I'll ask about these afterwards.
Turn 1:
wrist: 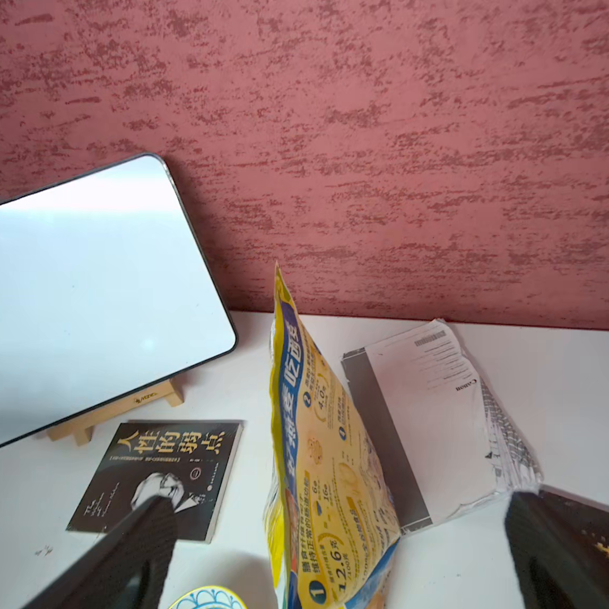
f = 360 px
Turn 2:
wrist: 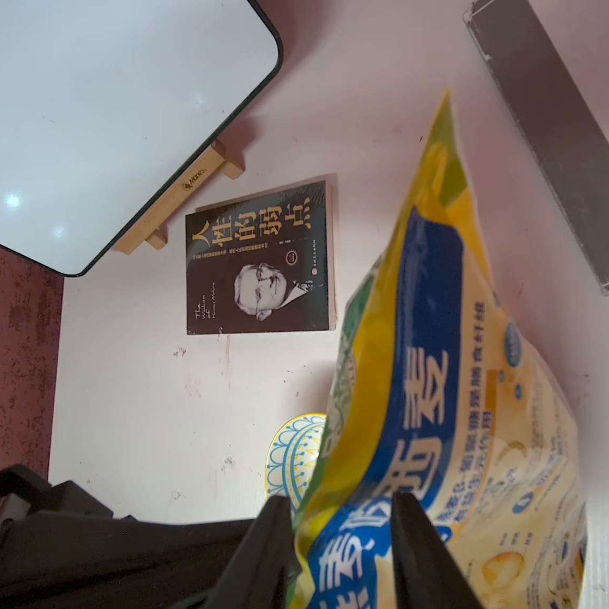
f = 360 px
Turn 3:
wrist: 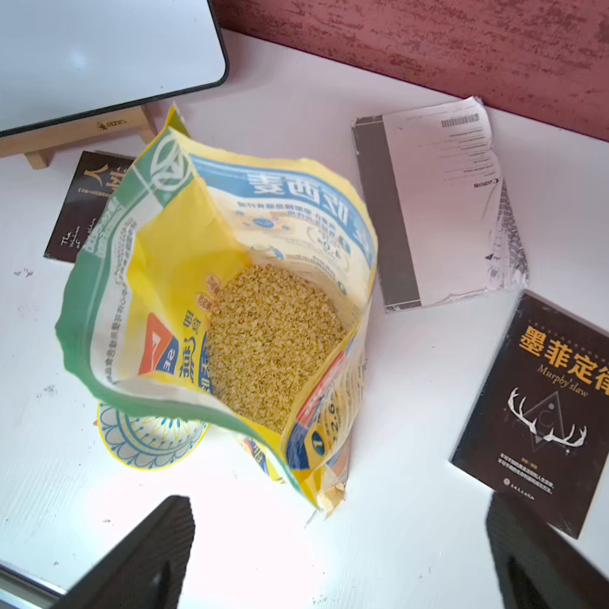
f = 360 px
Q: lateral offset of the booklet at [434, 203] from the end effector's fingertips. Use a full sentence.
The left/right gap between the gripper fingers and the booklet at [434, 203] measures 4.8 inches to the right.
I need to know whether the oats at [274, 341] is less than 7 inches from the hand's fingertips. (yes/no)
no
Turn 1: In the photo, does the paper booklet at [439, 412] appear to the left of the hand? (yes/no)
no
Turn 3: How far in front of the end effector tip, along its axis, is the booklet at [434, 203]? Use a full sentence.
Only counting the approach direction, the booklet at [434, 203] is forward of the fingertip plane by 16.1 inches.
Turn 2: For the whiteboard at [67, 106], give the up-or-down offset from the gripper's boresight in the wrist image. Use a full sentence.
The gripper-frame vertical offset from the gripper line to the whiteboard at [67, 106] comes out to 3.9 inches up.
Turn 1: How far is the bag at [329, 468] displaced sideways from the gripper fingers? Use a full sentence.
To line the gripper up with the bag at [329, 468], it needs to move 0.3 inches to the left.
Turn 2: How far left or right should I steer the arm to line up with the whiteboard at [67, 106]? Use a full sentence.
Lining my fingers up with the whiteboard at [67, 106] takes a sideways move of 10.5 inches to the left.
